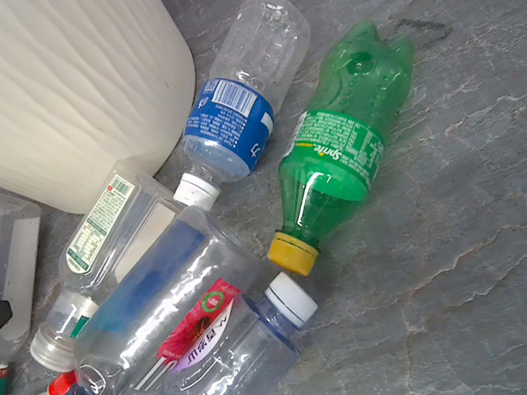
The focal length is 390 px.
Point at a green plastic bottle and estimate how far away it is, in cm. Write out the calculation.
Location: (329, 165)
Edges: (287, 268), (382, 40)
Size in the image = √((382 − 287)² + (268 − 40)²) = 247 px
Real size ≈ 14.9 cm
Distance from the camera = focal length × real size / size in the image = 390 × 14.9 / 247 = 23.5 cm
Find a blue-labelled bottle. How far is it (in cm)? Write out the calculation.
Location: (228, 126)
Edges: (202, 87), (274, 119)
Size in the image = √((274 − 202)² + (119 − 87)²) = 79 px
Real size ≈ 5.8 cm
Distance from the camera = focal length × real size / size in the image = 390 × 5.8 / 79 = 28.6 cm
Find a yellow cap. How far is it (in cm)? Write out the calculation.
Location: (295, 254)
Edges: (271, 245), (314, 263)
Size in the image = √((314 − 271)² + (263 − 245)²) = 47 px
Real size ≈ 2.9 cm
Distance from the camera = focal length × real size / size in the image = 390 × 2.9 / 47 = 24.1 cm
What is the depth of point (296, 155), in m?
0.248
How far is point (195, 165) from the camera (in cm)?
30.3
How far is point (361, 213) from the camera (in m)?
0.281
